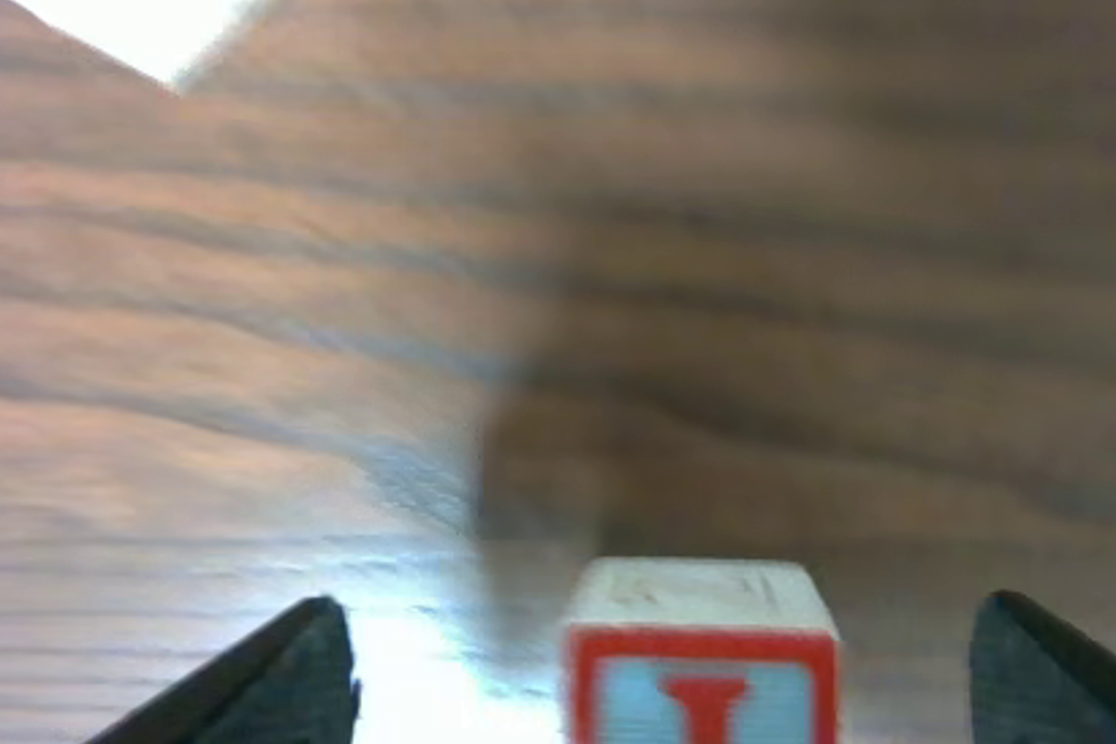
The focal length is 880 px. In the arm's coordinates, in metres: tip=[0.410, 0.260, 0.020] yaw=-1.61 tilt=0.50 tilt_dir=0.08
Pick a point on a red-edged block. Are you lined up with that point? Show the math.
Red-edged block: pixel (701, 636)
Going straight down, the gripper lands at: (647, 667)
Offset right in the image ≈ 0.006 m
Offset up in the image ≈ 0.004 m
Image right, in the arm's axes = (cos(yaw), sin(yaw)) = (cos(-1.61), sin(-1.61)) = (-0.039, -0.999)
Image up, in the arm's axes = (-sin(yaw), cos(yaw)) = (0.999, -0.039)
Move = offset right · image right + offset up · image up = 0.006 · (-0.039, -0.999) + 0.004 · (0.999, -0.039) = (0.004, -0.006) m
Target = tip + move = (0.410, 0.260) + (0.004, -0.006) = (0.414, 0.254) m
Length of the move = √(0.004² + (-0.006)²) = 0.007 m
Lined up (within 0.02 m)? 0.007 < 0.02, so yes
